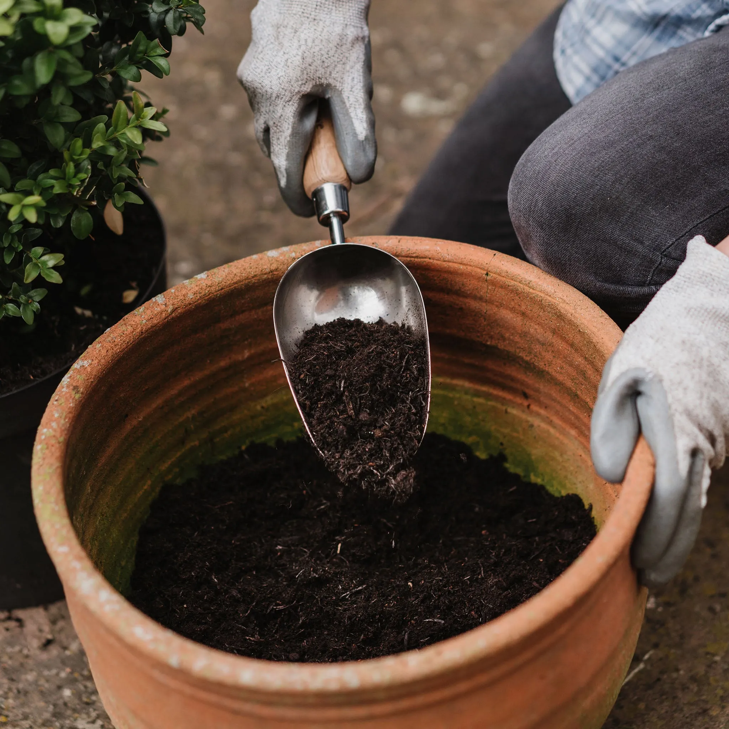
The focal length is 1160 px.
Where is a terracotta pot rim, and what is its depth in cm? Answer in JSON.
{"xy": [312, 674], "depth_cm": 60.0}
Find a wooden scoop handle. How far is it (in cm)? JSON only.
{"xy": [324, 156], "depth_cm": 84.7}
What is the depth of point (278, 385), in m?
0.900
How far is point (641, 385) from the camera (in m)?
0.673
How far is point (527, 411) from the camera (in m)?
0.870
